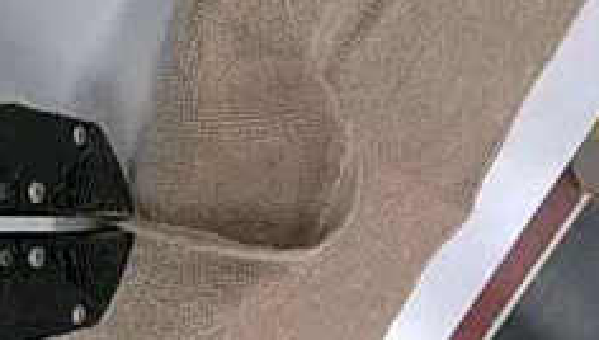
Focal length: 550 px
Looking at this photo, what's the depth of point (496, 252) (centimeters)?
46.2 centimeters
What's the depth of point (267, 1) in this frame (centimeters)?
22.0 centimeters
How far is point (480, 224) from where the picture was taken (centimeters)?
42.4 centimeters
